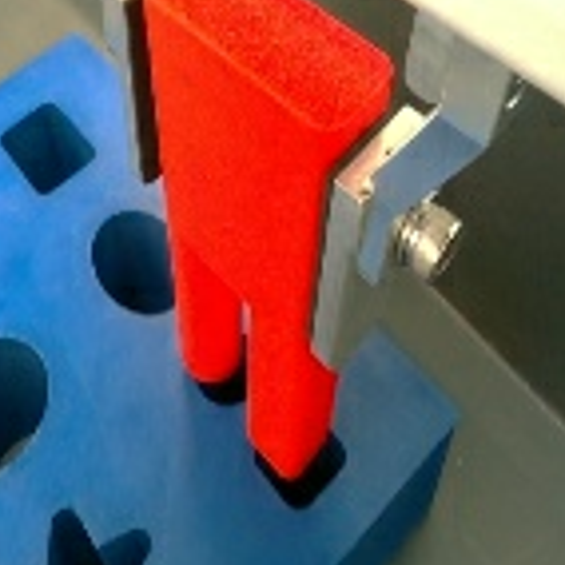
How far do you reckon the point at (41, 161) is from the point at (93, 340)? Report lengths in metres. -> 0.110
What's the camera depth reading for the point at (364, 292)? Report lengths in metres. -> 0.125
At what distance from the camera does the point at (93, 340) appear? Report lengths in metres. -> 0.209
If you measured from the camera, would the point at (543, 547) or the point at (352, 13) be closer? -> point at (543, 547)
